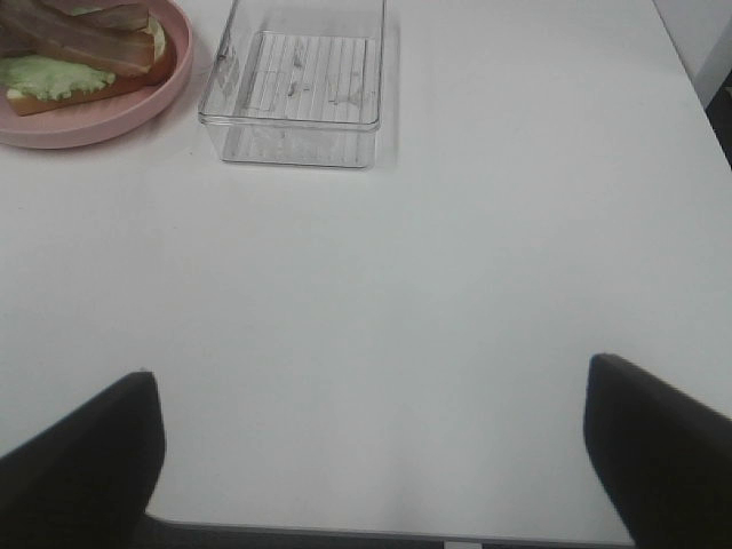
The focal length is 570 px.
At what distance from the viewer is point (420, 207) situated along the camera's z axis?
426mm

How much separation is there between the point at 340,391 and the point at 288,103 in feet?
0.866

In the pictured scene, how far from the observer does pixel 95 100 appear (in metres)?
0.480

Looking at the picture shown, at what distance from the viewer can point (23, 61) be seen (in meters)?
0.471

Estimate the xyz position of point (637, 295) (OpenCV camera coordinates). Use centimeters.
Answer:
(18.2, 2.8, 38.6)

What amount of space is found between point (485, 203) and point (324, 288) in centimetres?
14.1

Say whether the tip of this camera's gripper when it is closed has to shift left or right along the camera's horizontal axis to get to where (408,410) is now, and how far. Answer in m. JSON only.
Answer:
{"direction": "right", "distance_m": 0.025}

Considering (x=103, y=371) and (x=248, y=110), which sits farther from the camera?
(x=248, y=110)

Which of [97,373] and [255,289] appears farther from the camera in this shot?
[255,289]

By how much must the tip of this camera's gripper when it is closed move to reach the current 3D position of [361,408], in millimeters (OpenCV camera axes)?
(-3, 59, 216)

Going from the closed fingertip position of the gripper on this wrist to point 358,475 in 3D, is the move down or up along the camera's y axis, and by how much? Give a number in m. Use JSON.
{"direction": "down", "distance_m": 0.090}

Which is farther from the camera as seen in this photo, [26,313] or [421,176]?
[421,176]

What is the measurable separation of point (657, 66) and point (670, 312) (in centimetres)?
26.5

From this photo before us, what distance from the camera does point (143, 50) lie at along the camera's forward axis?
48.4 centimetres

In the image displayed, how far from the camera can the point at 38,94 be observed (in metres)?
0.459

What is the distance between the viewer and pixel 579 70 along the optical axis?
0.523 m

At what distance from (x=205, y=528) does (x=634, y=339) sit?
27.7 centimetres

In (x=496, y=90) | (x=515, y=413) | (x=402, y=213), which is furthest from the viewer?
(x=496, y=90)

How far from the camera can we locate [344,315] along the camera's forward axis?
372 mm

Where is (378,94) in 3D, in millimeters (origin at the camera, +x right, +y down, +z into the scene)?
(9, -123, 440)

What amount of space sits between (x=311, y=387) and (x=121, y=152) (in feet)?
0.821

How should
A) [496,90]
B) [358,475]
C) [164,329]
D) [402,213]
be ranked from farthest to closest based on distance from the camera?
[496,90], [402,213], [164,329], [358,475]

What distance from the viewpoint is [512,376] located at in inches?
13.77

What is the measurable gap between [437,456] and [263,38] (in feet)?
1.349

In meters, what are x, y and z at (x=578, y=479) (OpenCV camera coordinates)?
(0.116, 0.124, 0.316)

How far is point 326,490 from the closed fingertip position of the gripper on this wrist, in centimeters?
21.4

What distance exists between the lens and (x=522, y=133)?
0.475 metres
